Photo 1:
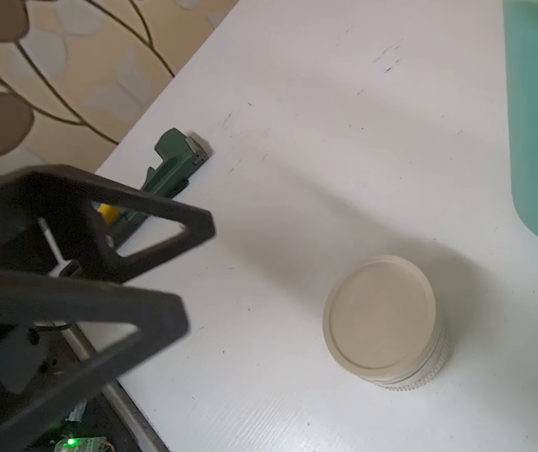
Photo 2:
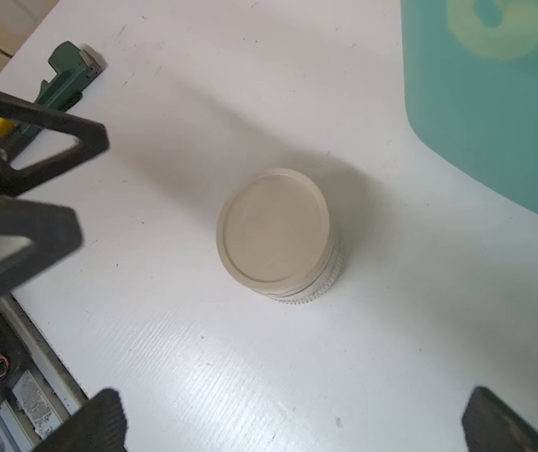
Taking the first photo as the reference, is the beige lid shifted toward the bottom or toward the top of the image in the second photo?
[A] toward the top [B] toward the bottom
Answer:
[A]
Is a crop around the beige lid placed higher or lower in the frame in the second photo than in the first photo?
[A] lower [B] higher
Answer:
[B]
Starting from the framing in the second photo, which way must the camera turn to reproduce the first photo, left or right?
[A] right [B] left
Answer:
[B]
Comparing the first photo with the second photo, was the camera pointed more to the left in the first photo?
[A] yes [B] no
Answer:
[A]
